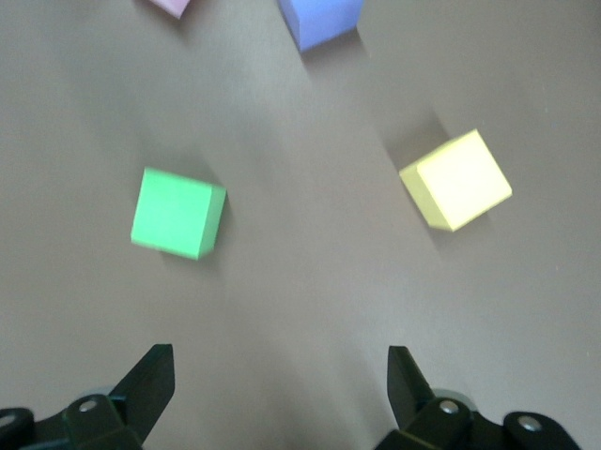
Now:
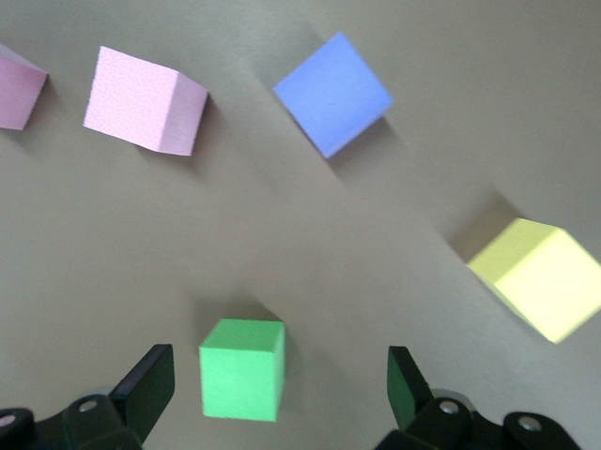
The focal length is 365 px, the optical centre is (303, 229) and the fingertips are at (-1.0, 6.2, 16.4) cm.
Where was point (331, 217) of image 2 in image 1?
[292, 105]
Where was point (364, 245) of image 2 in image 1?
[315, 136]
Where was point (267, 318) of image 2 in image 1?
[211, 181]
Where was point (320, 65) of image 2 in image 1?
out of view
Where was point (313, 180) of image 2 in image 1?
[285, 68]
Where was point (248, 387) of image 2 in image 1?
[180, 221]
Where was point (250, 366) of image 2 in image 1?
[188, 199]
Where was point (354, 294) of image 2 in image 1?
[295, 178]
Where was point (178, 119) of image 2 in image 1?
out of view
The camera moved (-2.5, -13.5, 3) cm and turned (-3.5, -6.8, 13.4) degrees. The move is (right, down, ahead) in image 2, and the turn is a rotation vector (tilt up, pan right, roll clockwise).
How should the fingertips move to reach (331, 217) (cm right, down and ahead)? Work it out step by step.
In image 1: (292, 105)
Lens distortion: small
Corrected for the turn = (292, 105) rotated by (3.5, 6.8, -13.4) degrees = (303, 81)
Parallax in y = 81 - 217 = -136 px
Pixels from centre = 81 - 229 = -148 px
Depth = (focal length * move down - pixels from centre * move ahead) / parallax = (365 * (-13.5) - (-148) * 3) / (-136) = (-4927.5 - (-444)) / (-136) = -4483.5 / (-136) = 33.0 cm
Right of the camera = (x - centre x) * depth / focal length = (331 - 303) * 33.0 / 365 = 2.5 cm
Down from the camera = (y - centre y) * depth / focal length = (217 - 229) * 33.0 / 365 = -1.1 cm
From the fingertips = (right, down, depth) - fingertips = (2.5, -1.1, 33.0) - (-1.0, 6.2, 16.4) = (3.5, -7.3, 16.6) cm
If I closed now, would that point be between the fingertips? no
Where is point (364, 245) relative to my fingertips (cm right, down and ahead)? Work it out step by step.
In image 1: (315, 136)
Lens distortion: small
Corrected for the turn = (315, 136) rotated by (3.5, 6.8, -13.4) degrees = (334, 106)
Parallax in y = 106 - 245 = -139 px
Pixels from centre = 106 - 229 = -123 px
Depth = (focal length * move down - pixels from centre * move ahead) / parallax = (365 * (-13.5) - (-123) * 3) / (-139) = (-4927.5 - (-369)) / (-139) = -4558.5 / (-139) = 32.8 cm
Right of the camera = (x - centre x) * depth / focal length = (364 - 303) * 32.8 / 365 = 5.5 cm
Down from the camera = (y - centre y) * depth / focal length = (245 - 229) * 32.8 / 365 = 1.4 cm
From the fingertips = (right, down, depth) - fingertips = (5.5, 1.4, 32.8) - (-1.0, 6.2, 16.4) = (6.5, -4.8, 16.4) cm
If I closed now, would that point be between the fingertips? no
